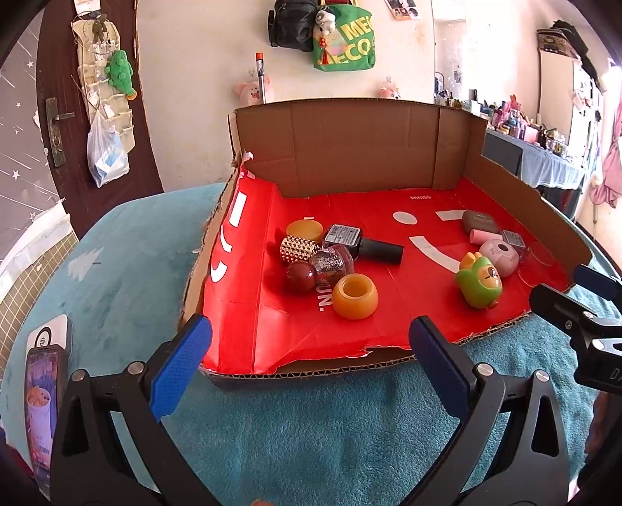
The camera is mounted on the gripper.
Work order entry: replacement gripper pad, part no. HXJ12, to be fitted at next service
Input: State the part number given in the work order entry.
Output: HXJ12
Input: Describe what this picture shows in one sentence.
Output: A cardboard box with a red lining holds a few small items on a blue-green cloth, with black gripper jaws in front and a room with a door and a cluttered table behind.
Input: Width across the object at x=301, y=276, please. In centimeters, please.
Output: 2.3 cm
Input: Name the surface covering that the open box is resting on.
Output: A blue-green cloth
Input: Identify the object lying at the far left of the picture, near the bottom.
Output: It is a smartphone with its screen lit.
